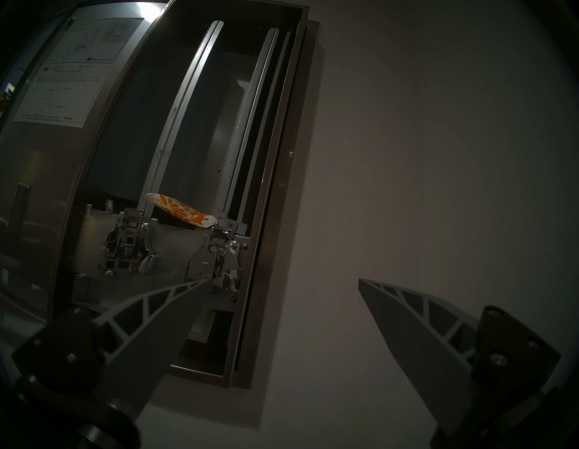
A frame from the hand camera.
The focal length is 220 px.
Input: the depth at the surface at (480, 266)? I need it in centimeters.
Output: 32.3
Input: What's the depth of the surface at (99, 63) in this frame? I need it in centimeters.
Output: 31.3
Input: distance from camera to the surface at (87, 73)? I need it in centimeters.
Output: 30.6
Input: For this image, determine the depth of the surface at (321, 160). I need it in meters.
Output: 0.375
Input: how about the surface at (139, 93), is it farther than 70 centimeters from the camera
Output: no
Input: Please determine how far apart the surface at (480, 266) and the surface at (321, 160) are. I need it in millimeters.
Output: 327
